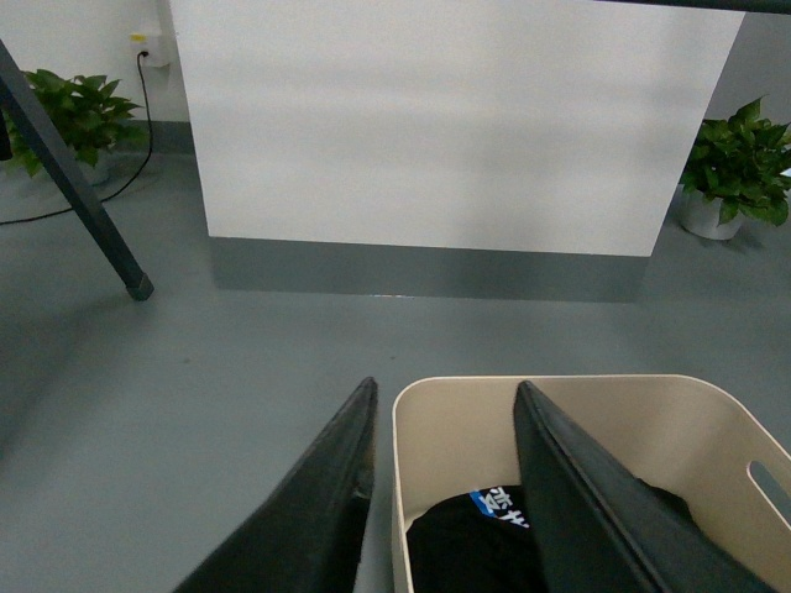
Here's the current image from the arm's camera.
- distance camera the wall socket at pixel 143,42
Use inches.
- It's about 56.2 inches away.
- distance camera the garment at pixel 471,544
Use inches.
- It's about 21.4 inches away.
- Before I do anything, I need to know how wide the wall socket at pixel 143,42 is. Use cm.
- Probably around 9.6 centimeters.
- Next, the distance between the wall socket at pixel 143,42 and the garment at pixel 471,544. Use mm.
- Somewhere around 1585 millimeters.
